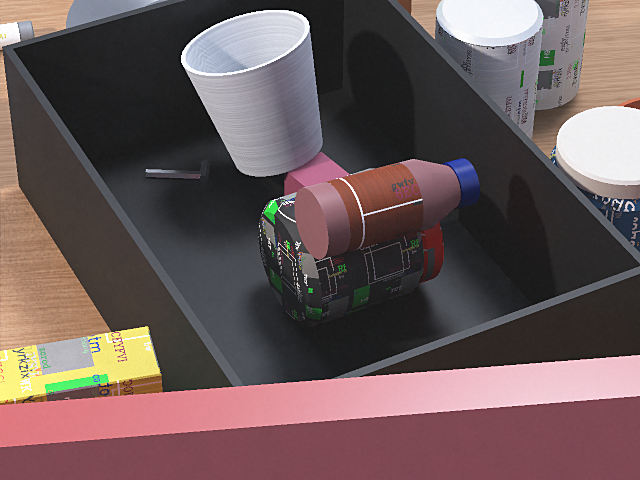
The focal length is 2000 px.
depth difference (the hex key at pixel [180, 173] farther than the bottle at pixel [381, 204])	0.20 m
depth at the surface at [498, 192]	1.31 m
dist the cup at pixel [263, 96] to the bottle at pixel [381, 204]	0.15 m
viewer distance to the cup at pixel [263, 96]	1.32 m
